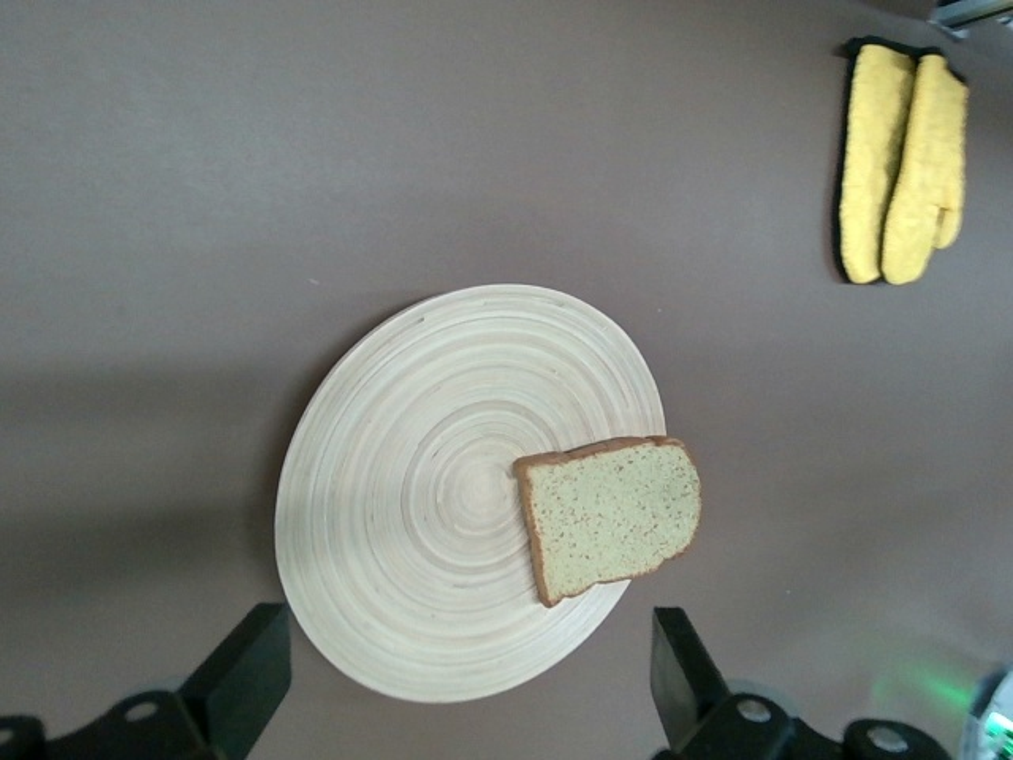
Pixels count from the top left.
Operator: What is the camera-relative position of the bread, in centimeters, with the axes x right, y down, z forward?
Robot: [7.6, 9.1, 47.0]
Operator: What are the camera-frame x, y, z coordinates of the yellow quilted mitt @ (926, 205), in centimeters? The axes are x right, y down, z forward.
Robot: [41.2, -18.1, 60.3]
